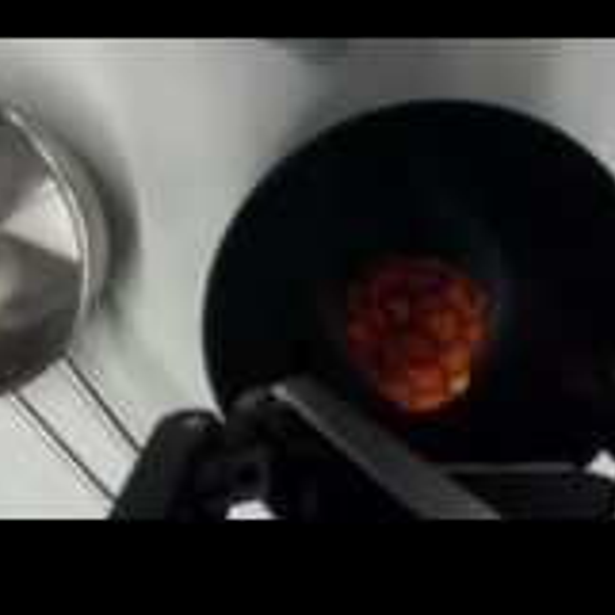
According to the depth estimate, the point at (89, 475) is 21.7 cm from the camera.
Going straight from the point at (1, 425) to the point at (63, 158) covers 15.5 cm.
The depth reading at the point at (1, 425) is 26.2 cm.
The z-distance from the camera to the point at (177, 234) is 22.7 cm.
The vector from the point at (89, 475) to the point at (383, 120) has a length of 19.5 cm.
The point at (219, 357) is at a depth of 18.1 cm.
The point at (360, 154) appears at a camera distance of 17.9 cm.
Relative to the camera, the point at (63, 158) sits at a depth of 18.9 cm.
